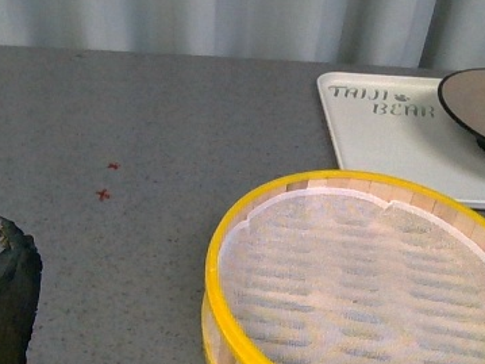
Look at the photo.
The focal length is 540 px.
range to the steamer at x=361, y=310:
14.5 in.
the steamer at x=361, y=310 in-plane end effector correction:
Right 3.7 in and down 8.5 in.
